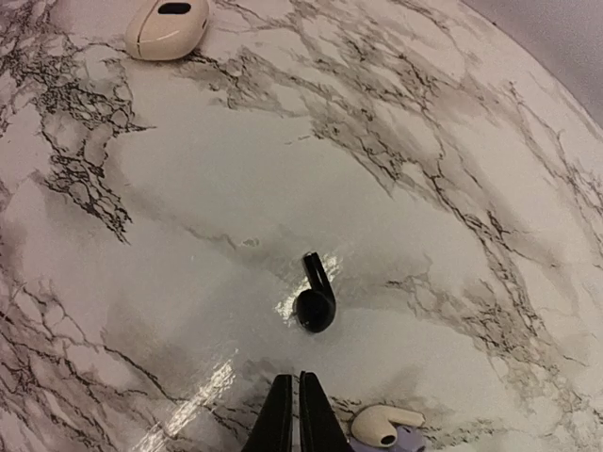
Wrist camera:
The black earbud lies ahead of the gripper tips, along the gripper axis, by 3 cm.
